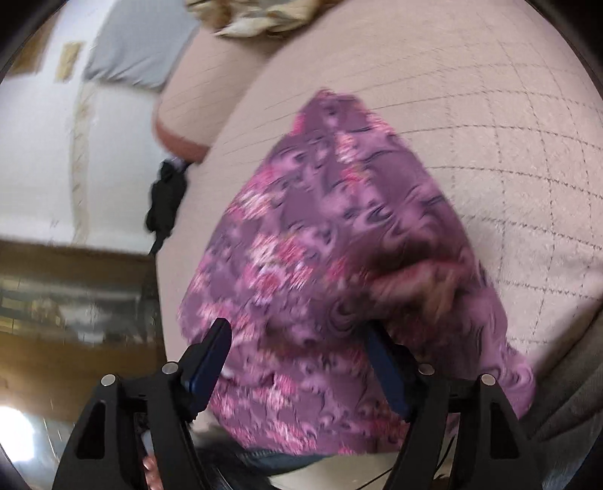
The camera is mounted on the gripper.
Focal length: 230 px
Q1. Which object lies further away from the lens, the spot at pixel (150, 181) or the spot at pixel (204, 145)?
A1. spot at pixel (150, 181)

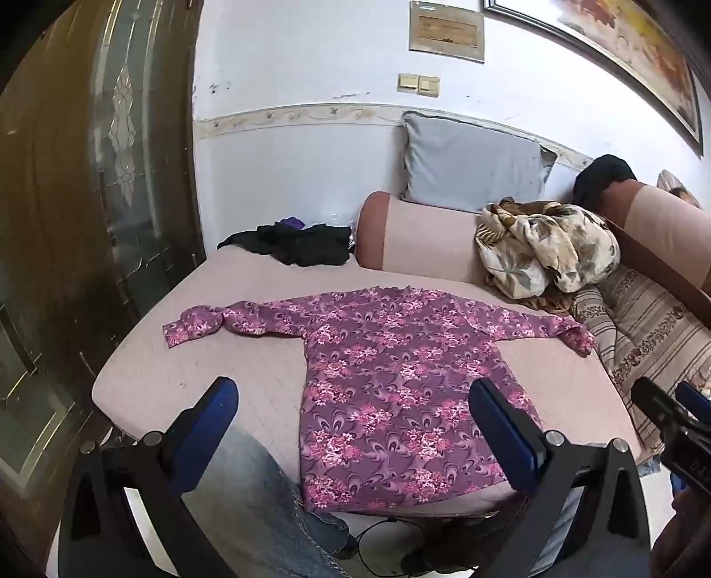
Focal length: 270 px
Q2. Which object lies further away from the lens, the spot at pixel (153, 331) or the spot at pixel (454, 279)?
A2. spot at pixel (454, 279)

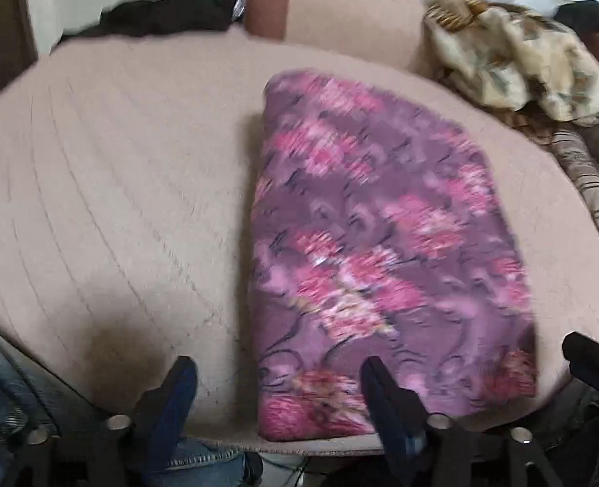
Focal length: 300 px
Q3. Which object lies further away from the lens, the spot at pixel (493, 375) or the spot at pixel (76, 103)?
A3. spot at pixel (76, 103)

